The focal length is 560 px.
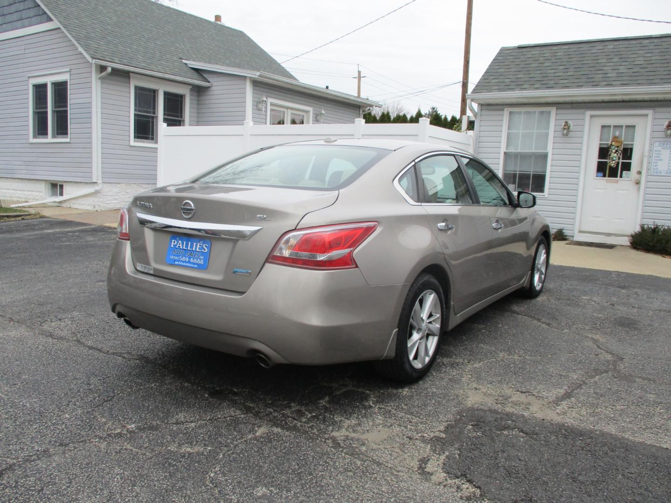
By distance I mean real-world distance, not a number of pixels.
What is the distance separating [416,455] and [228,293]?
1.23 metres

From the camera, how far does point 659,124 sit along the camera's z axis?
9.98 metres

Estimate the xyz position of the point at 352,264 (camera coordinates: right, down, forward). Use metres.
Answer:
(0.09, 0.07, 2.93)

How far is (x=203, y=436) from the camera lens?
279 cm

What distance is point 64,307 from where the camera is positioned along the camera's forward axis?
198 inches

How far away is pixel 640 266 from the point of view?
326 inches

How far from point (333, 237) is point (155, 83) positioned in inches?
522

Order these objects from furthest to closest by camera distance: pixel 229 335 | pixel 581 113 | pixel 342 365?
1. pixel 581 113
2. pixel 342 365
3. pixel 229 335

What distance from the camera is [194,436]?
2.78 meters

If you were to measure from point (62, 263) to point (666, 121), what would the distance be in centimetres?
997

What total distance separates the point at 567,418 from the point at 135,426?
7.59 ft

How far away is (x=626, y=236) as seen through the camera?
1039cm

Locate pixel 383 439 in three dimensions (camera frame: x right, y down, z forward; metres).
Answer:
(0.24, 0.94, 2.81)

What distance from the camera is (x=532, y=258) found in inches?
221

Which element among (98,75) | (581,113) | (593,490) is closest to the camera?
(593,490)

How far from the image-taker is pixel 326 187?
3311 millimetres

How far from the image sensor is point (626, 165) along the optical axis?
10367 millimetres

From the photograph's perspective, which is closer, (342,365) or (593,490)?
(593,490)

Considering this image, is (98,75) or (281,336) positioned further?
(98,75)

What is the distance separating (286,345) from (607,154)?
31.6ft

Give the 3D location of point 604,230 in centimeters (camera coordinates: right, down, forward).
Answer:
(506, -40, 1062)

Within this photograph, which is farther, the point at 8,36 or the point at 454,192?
the point at 8,36

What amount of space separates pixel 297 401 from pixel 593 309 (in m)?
3.70
